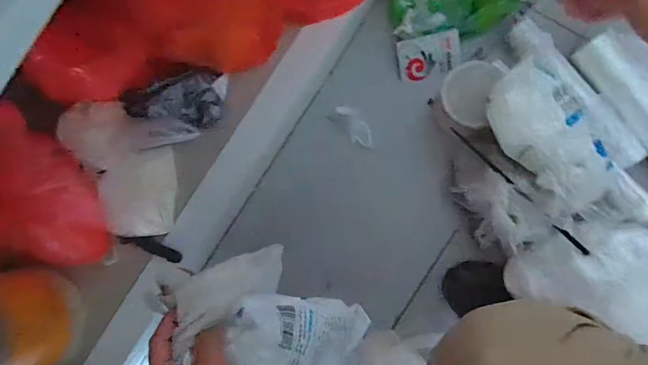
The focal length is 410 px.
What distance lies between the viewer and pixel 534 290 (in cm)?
53.7

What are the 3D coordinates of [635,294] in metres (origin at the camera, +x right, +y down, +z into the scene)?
(0.380, 0.137, 0.499)

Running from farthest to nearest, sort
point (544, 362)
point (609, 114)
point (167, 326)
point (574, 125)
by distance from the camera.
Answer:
point (609, 114)
point (574, 125)
point (167, 326)
point (544, 362)

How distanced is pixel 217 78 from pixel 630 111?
58.1 cm

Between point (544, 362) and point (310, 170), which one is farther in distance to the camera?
point (310, 170)

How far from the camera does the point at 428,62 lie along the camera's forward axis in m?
0.64

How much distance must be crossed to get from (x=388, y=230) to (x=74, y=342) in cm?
48.3

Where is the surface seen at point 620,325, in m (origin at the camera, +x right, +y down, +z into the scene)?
(0.359, 0.173, 0.494)

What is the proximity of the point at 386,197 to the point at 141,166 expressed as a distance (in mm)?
360

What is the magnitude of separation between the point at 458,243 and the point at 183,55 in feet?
1.54

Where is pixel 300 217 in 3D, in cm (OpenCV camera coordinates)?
(-3.7, 5.7, 65.5)

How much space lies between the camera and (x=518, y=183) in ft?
1.77

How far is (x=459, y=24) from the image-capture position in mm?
624

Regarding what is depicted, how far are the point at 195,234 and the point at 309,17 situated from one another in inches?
13.58

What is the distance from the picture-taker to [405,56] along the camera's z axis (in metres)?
0.64

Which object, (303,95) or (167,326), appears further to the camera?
(303,95)

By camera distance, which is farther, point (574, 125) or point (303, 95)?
point (303, 95)

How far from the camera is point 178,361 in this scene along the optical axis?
0.36 m

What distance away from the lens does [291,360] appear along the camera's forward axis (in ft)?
1.22

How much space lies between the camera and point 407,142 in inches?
25.40

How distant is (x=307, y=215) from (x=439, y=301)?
0.783 feet

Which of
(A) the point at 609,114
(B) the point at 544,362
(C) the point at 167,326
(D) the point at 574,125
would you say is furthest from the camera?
(A) the point at 609,114

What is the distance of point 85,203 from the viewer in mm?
596
